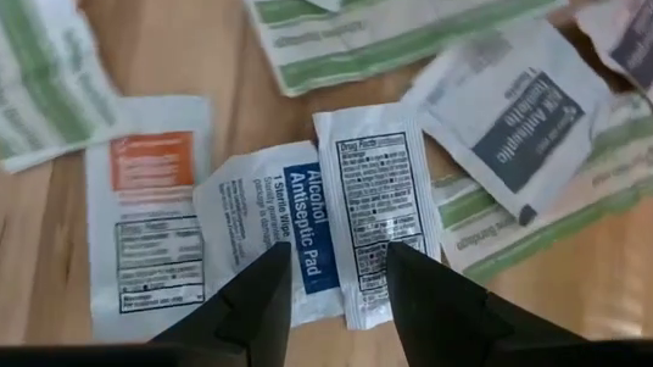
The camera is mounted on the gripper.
Operator: In a mirror-image copy of this photo, is the green-striped packet at (38, 95) to the left or right of the white sachet at (512, 96)?
Robot: Right.
Operator: If a person has spotted the green-striped packet at (38, 95), is looking rightward in the picture the right advice for finding the white sachet at (512, 96)?
Robot: Yes.
